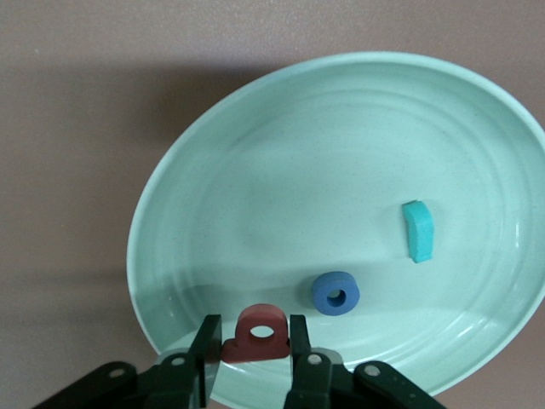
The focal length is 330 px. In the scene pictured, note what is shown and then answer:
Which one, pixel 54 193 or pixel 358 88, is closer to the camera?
pixel 358 88

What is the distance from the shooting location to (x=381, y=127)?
0.142 meters

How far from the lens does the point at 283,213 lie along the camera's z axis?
0.158 meters

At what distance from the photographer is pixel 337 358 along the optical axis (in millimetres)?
136

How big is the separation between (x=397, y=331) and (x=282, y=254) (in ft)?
0.294

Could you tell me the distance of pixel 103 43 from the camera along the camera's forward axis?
0.127 meters

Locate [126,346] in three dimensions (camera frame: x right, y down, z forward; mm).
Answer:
(-88, 82, 194)

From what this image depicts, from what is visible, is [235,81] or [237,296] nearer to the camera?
[235,81]

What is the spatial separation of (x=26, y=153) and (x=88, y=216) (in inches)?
1.44

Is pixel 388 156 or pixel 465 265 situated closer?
pixel 388 156

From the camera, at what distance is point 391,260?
0.174 m

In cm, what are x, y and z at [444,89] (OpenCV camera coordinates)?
(6.4, -4.5, 12.4)

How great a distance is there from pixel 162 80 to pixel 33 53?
4.8cm

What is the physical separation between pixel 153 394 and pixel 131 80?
0.115m

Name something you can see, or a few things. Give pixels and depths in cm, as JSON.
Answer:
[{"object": "green plate", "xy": [298, 170], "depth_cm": 14.9}]

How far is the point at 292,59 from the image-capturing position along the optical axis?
0.439 feet

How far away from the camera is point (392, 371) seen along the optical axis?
0.354 feet

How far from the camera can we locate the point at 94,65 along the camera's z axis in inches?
5.11
